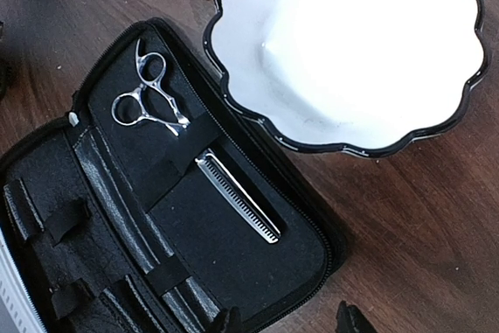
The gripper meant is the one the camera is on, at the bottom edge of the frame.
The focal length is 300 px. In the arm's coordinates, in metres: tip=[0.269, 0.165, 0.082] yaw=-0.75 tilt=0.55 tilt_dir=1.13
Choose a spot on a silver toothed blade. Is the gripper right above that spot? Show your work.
Silver toothed blade: at (208, 163)
Spot straight below the gripper: (309, 272)
Gap right in the picture ≈ -0.058 m
Gap up in the picture ≈ 0.062 m
Picture right, in the arm's axes = (cos(yaw), sin(yaw)) = (cos(-0.75), sin(-0.75)) = (0.732, -0.682)
Picture up, in the arm's axes = (-sin(yaw), cos(yaw)) = (0.682, 0.732)
Move = gap right * picture right + gap up * picture up = -0.058 * (0.732, -0.682) + 0.062 * (0.682, 0.732) = (0.000, 0.085) m
Target = tip + move = (0.269, 0.165) + (0.000, 0.085) = (0.269, 0.250) m
Distance to move = sqrt(0.000^2 + 0.085^2) = 0.085 m
Lined up (within 0.02 m)? 0.085 >= 0.02, so no
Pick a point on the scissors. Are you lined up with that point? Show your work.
Scissors: at (176, 128)
Spot straight below the gripper: (309, 272)
Gap right in the picture ≈ -0.080 m
Gap up in the picture ≈ 0.084 m
Picture right, in the arm's axes = (cos(yaw), sin(yaw)) = (cos(-0.75), sin(-0.75)) = (0.732, -0.682)
Picture up, in the arm's axes = (-sin(yaw), cos(yaw)) = (0.682, 0.732)
Move = gap right * picture right + gap up * picture up = -0.080 * (0.732, -0.682) + 0.084 * (0.682, 0.732) = (-0.001, 0.116) m
Target = tip + move = (0.269, 0.165) + (-0.001, 0.116) = (0.268, 0.281) m
Distance to move = sqrt((-0.001)^2 + 0.116^2) = 0.116 m
Lined up (within 0.02 m)? 0.116 >= 0.02, so no
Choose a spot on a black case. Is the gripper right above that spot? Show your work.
Black case: at (101, 194)
Spot straight below the gripper: (309, 272)
Gap right in the picture ≈ -0.146 m
Gap up in the picture ≈ 0.043 m
Picture right, in the arm's axes = (cos(yaw), sin(yaw)) = (cos(-0.75), sin(-0.75)) = (0.732, -0.682)
Picture up, in the arm's axes = (-sin(yaw), cos(yaw)) = (0.682, 0.732)
Move = gap right * picture right + gap up * picture up = -0.146 * (0.732, -0.682) + 0.043 * (0.682, 0.732) = (-0.078, 0.131) m
Target = tip + move = (0.269, 0.165) + (-0.078, 0.131) = (0.191, 0.296) m
Distance to move = sqrt((-0.078)^2 + 0.131^2) = 0.152 m
Lined up (within 0.02 m)? 0.152 >= 0.02, so no
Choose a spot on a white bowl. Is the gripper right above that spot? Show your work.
White bowl: at (350, 52)
Spot straight below the gripper: (309, 272)
Gap right in the picture ≈ 0.027 m
Gap up in the picture ≈ 0.122 m
Picture right, in the arm's axes = (cos(yaw), sin(yaw)) = (cos(-0.75), sin(-0.75)) = (0.732, -0.682)
Picture up, in the arm's axes = (-sin(yaw), cos(yaw)) = (0.682, 0.732)
Move = gap right * picture right + gap up * picture up = 0.027 * (0.732, -0.682) + 0.122 * (0.682, 0.732) = (0.103, 0.071) m
Target = tip + move = (0.269, 0.165) + (0.103, 0.071) = (0.372, 0.236) m
Distance to move = sqrt(0.103^2 + 0.071^2) = 0.125 m
Lined up (within 0.02 m)? 0.125 >= 0.02, so no
